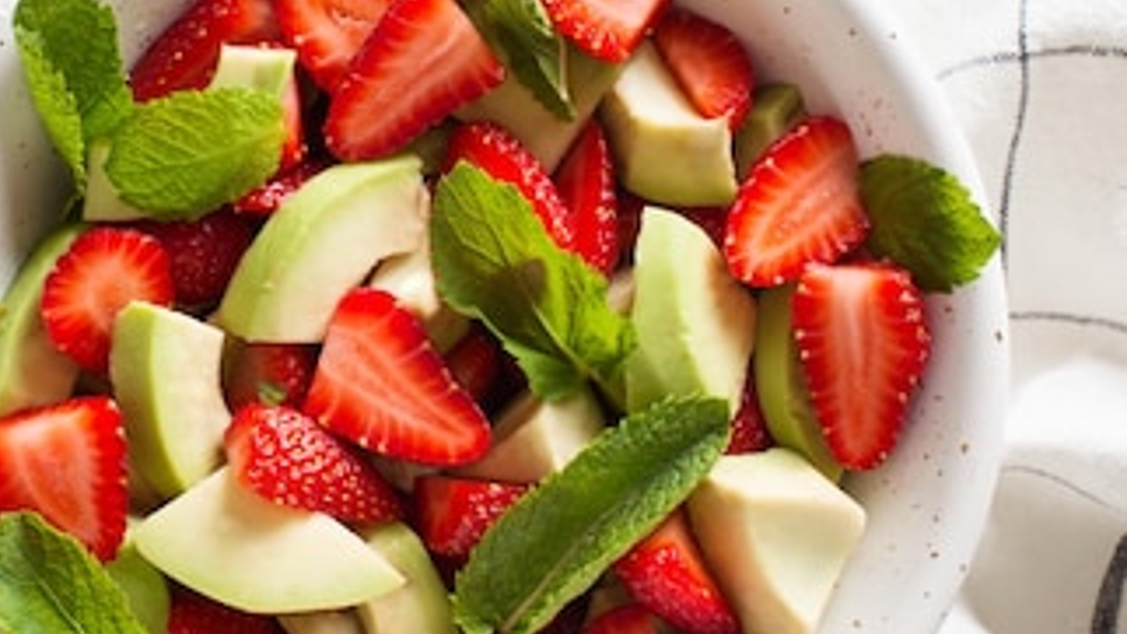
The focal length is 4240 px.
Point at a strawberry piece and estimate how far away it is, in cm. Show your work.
Pixel: (859, 355)
Opposite edges: (855, 264), (866, 467)
Apparent size = sqrt((866 - 855)^2 + (467 - 264)^2) = 203 px
True size ≈ 3.3 cm
Depth = focal length * true size / apparent size = 4240 * 3.3 / 203 = 68.9 cm
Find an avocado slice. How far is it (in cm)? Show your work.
Pixel: (260, 551)
Opposite edges: (134, 523), (400, 583)
Apparent size = sqrt((400 - 134)^2 + (583 - 523)^2) = 273 px
True size ≈ 4.3 cm
Depth = focal length * true size / apparent size = 4240 * 4.3 / 273 = 66.8 cm
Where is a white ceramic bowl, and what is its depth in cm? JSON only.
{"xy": [778, 29], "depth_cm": 70.4}
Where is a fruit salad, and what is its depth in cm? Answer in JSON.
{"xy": [428, 383], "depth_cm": 68.0}
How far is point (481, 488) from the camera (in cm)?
68.3
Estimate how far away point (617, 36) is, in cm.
69.3
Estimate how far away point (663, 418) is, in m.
0.667
